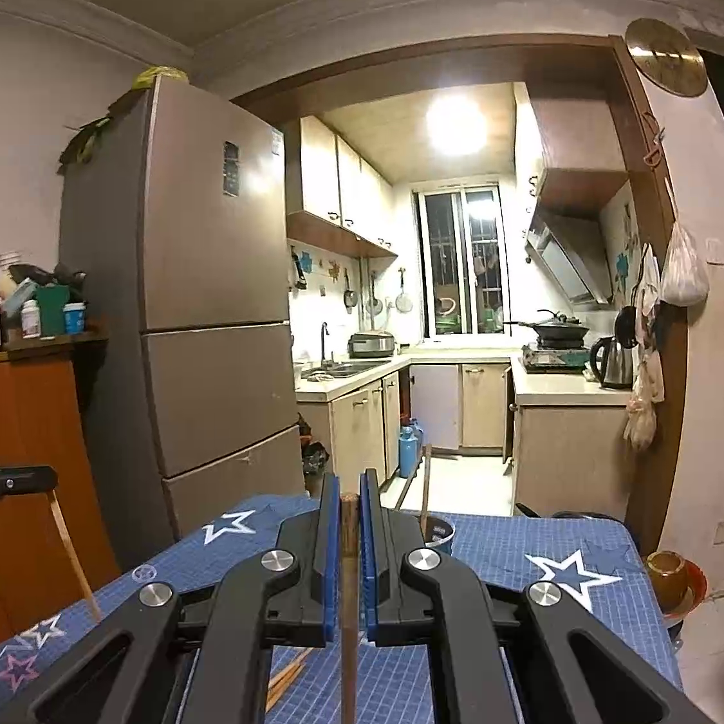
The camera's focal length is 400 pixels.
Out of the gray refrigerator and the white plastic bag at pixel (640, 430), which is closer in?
the gray refrigerator
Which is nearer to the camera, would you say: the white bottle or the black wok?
the white bottle
